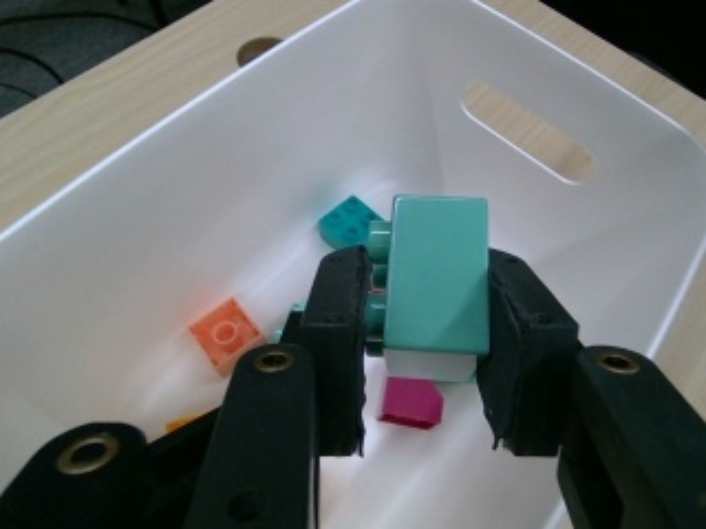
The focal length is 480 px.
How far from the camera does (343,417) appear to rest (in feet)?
0.252

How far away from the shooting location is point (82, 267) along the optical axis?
0.190 metres

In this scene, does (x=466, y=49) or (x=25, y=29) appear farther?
(x=25, y=29)

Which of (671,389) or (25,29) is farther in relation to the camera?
(25,29)

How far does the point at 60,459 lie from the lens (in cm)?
5.8

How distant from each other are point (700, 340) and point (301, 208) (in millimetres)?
284

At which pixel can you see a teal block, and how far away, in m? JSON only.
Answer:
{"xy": [437, 289], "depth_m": 0.095}

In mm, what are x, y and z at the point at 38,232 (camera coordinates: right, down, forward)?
(-105, -11, 164)

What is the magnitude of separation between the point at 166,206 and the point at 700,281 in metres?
0.357

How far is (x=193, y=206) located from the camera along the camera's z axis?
8.76 inches

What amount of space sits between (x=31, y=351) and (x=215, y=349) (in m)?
0.094

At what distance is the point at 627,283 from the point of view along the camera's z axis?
219 mm

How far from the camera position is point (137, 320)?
0.237 meters

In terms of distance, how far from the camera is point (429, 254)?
0.099 metres

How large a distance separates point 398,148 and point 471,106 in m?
0.119

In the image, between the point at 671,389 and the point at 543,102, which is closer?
the point at 671,389

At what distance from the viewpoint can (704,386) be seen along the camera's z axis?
29.8 centimetres

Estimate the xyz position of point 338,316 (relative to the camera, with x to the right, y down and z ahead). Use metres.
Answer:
(-0.002, 0.008, 0.077)
